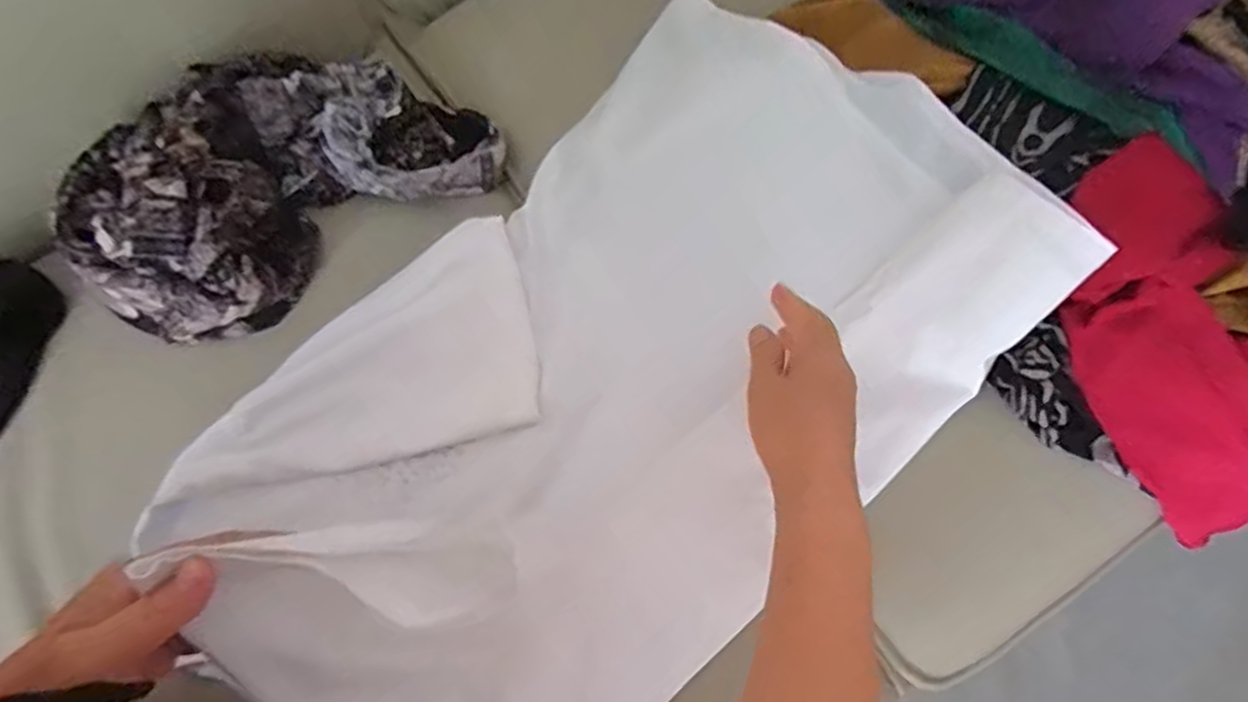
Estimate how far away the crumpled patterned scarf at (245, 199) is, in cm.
51.4
